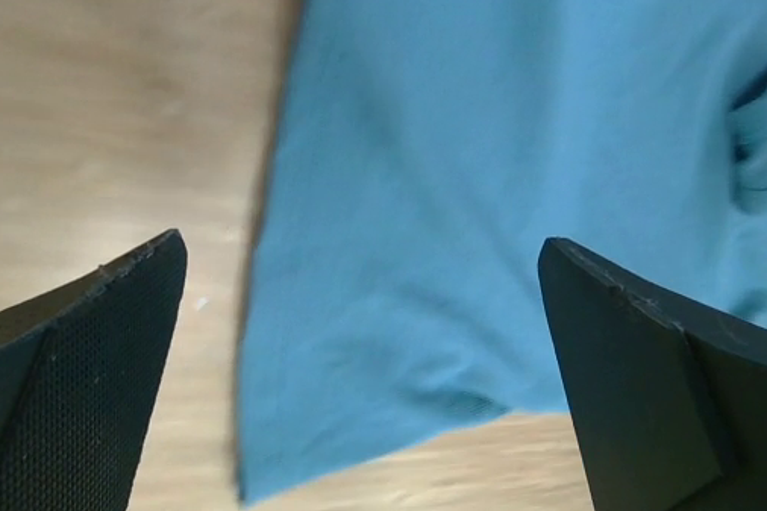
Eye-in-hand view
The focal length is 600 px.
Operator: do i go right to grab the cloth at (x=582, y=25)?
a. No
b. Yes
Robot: b.
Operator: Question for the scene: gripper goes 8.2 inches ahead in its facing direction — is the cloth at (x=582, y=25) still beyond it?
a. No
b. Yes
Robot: a.
